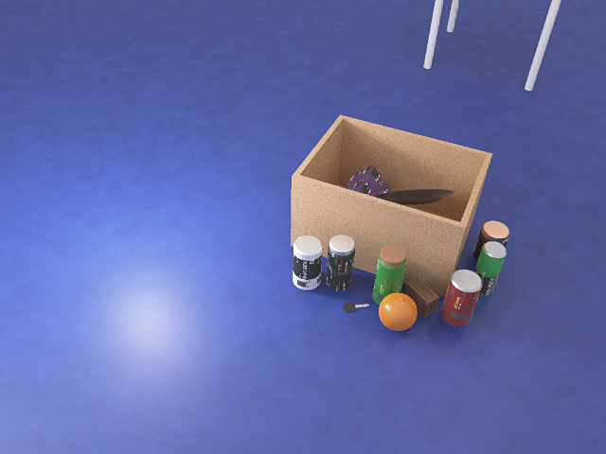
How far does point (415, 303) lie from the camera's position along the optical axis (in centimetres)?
129.4

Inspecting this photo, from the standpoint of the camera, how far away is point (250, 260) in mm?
1407

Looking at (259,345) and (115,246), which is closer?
(259,345)

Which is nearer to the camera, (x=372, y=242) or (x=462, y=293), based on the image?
(x=462, y=293)

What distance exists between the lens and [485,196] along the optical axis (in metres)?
1.616

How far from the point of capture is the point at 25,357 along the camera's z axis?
1185 millimetres

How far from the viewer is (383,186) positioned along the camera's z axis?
1479 millimetres

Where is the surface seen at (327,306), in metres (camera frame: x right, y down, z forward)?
(0.055, 0.183, 1.303)

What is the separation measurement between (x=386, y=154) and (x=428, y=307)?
1.460ft

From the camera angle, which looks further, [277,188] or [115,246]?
[277,188]

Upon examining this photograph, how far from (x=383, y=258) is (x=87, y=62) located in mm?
1534

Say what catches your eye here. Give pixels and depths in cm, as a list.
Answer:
- block (422, 297): 126.3 cm

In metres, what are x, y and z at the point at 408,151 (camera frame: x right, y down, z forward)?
(0.272, -0.194, 1.470)

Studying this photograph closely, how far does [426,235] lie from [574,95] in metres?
1.197

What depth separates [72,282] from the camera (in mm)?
1341

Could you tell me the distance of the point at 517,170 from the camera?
1711mm

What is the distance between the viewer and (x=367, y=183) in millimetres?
1432

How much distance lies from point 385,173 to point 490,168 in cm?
38.3
